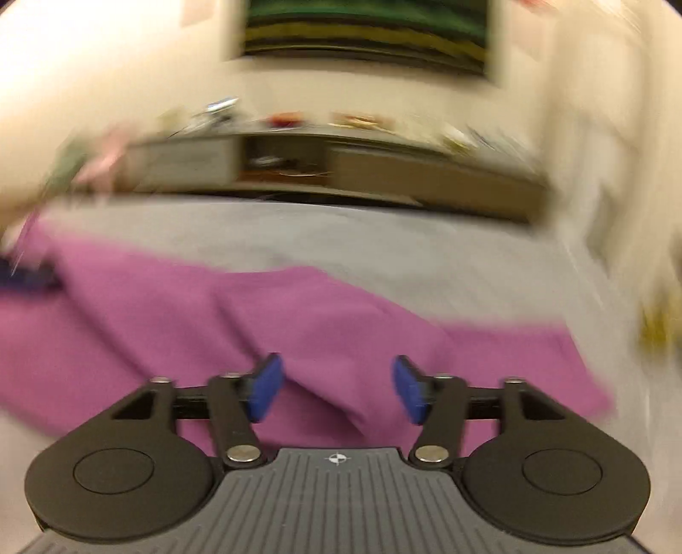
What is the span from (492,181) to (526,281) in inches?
51.32

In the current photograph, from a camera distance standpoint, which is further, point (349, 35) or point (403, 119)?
point (403, 119)

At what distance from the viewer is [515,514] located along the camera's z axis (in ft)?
0.134

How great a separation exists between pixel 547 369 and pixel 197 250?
433 mm

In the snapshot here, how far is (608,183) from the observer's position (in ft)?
3.818

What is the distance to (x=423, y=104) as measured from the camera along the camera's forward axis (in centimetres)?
153.7

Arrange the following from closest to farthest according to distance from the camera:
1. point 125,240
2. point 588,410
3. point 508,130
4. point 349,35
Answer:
point 588,410 → point 125,240 → point 349,35 → point 508,130

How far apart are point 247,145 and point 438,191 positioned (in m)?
1.037

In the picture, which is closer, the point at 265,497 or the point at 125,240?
the point at 265,497

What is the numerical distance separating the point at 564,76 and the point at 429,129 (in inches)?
40.80

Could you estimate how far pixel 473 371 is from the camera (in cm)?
25.6

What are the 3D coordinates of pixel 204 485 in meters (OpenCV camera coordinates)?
(-0.026, 0.037, 0.048)

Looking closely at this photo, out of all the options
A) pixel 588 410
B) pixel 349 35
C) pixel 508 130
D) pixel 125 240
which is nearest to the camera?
pixel 588 410

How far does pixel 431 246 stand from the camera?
0.421 m

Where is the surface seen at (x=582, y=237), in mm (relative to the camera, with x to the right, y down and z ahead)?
(1332, -302, 1396)

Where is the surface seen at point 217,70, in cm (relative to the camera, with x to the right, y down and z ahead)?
(-74.0, -131.2, 145.6)

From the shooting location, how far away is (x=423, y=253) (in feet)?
1.325

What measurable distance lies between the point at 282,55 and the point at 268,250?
1.574m

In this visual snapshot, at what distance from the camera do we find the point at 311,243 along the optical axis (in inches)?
16.14

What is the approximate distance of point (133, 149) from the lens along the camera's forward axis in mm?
1733

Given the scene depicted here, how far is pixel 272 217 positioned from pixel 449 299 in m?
0.286

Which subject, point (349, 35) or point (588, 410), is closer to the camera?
point (588, 410)

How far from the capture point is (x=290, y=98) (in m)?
1.580
